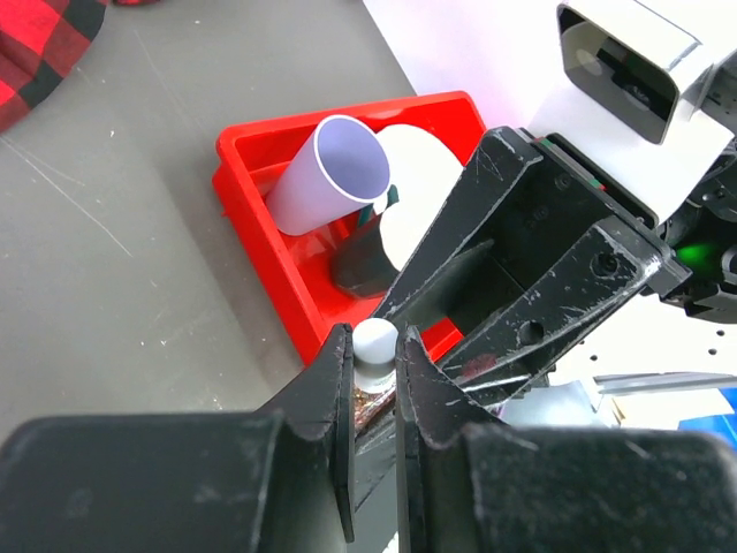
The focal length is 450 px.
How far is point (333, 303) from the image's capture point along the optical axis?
1.669ft

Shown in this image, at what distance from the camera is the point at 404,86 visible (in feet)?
2.371

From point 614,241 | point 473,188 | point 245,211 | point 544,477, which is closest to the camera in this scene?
point 544,477

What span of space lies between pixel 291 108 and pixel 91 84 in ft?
0.715

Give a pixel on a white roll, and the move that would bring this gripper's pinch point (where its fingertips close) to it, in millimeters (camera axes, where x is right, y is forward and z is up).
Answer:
[420, 190], offset (63, 475, 139)

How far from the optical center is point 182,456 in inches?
1.30

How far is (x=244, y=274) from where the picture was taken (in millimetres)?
456

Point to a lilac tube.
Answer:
[328,173]

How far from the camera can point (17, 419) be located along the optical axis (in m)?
0.317

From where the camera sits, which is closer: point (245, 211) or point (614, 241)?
point (614, 241)

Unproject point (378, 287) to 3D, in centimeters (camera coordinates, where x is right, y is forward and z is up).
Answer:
(0.4, 47.3, -1.1)

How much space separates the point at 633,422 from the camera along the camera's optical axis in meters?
0.808

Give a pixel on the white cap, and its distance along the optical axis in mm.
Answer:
(374, 338), 129 mm

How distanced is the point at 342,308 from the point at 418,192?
0.684 ft

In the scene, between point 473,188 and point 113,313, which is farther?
point 113,313

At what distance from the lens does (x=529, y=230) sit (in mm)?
170

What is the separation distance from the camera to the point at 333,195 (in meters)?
0.400

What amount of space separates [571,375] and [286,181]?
350mm

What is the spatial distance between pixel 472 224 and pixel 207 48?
0.473m

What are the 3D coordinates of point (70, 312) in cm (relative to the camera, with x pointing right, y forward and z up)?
(-24.2, 35.4, -2.8)
